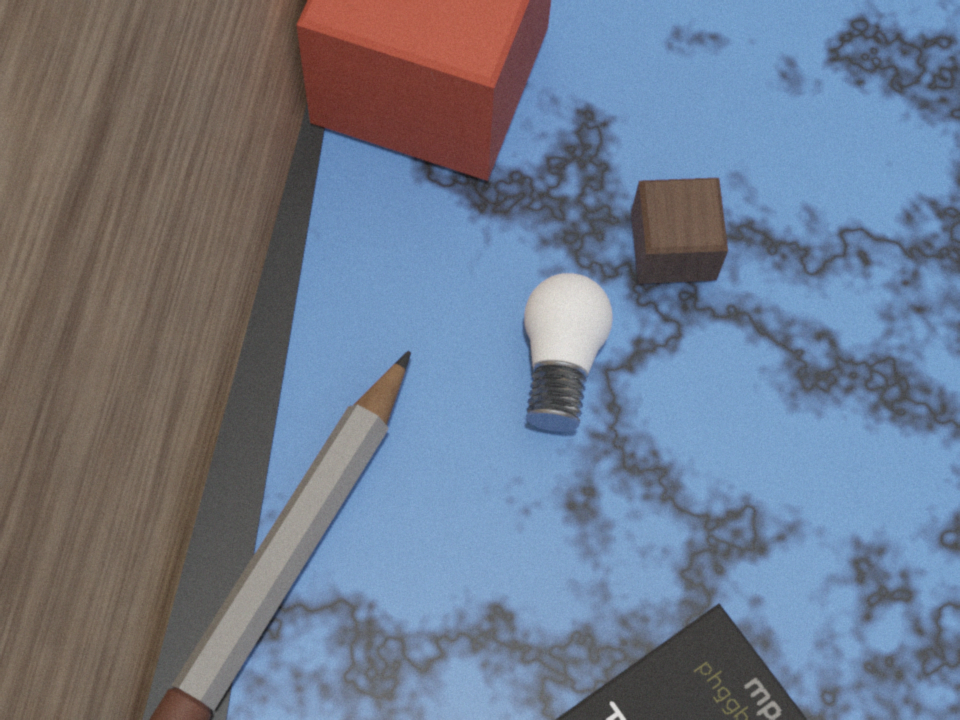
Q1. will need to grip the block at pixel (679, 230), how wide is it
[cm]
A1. I'd estimate 2.1 centimeters.

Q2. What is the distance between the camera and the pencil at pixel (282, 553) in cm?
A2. It's roughly 33.7 centimeters from the lens.

